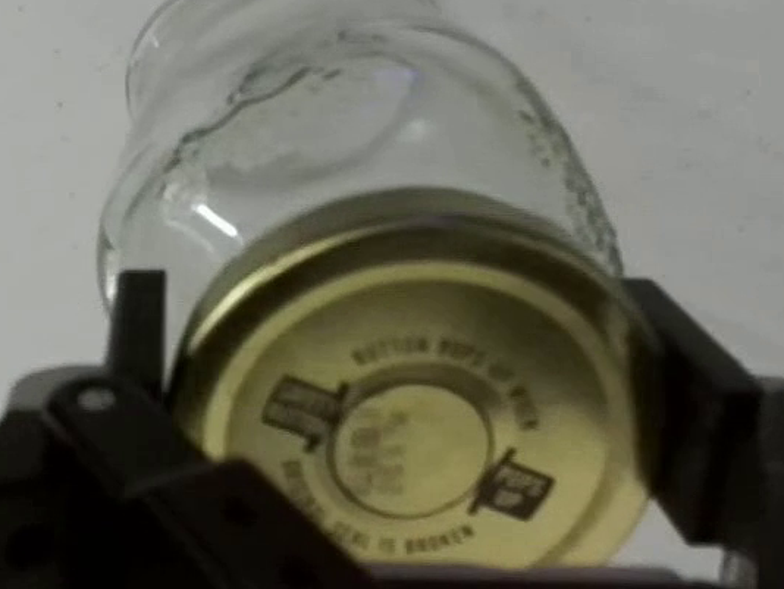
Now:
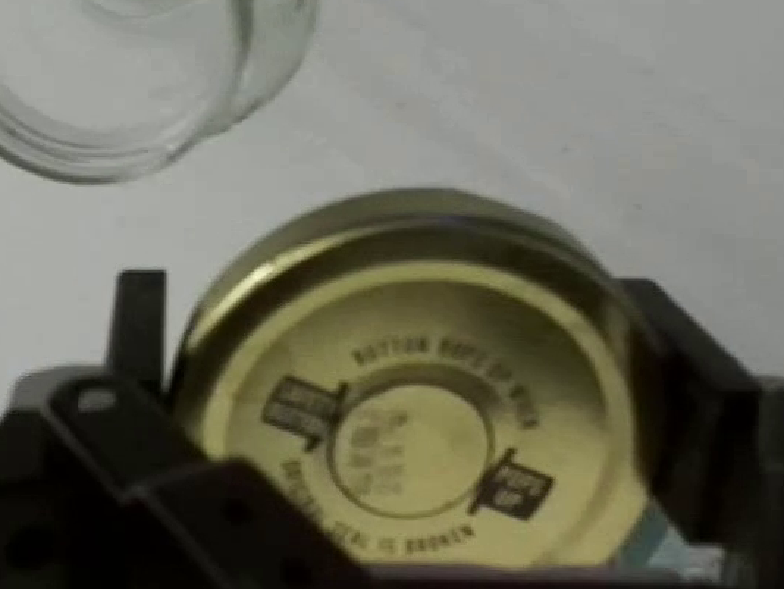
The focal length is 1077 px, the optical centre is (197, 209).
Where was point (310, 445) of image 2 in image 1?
moved
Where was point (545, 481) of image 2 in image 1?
moved
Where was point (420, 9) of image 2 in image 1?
[620, 180]
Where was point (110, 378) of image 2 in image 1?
on the gripper
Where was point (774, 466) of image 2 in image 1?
on the gripper
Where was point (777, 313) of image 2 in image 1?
out of view
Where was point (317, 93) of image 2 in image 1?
hidden
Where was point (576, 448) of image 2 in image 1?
moved
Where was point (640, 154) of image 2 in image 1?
out of view
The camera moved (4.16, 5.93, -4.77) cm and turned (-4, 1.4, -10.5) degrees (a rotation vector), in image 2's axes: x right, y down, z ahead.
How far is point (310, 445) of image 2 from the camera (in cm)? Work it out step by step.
In image 1: it moved, so can't triangulate
Depth ≈ 14.0 cm
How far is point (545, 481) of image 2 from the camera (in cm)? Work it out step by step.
In image 1: it moved, so can't triangulate
Depth ≈ 14.0 cm
